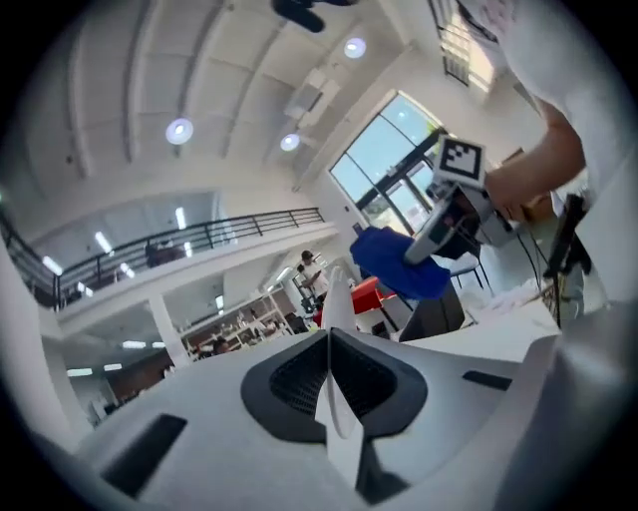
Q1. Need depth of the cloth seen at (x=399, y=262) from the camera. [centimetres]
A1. Its depth is about 21 centimeters.

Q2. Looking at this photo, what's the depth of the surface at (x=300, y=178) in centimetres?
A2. I'd say 537 centimeters.

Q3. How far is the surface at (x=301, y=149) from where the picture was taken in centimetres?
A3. I'd estimate 514 centimeters.

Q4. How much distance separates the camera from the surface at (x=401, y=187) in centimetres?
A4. 398 centimeters from the camera.

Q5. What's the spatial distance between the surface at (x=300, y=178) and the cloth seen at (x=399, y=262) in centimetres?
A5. I get 604 centimeters.

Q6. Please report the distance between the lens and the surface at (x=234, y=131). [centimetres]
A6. Maybe 326 centimeters.

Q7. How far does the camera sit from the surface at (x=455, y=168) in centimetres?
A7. Depth: 14 centimeters.

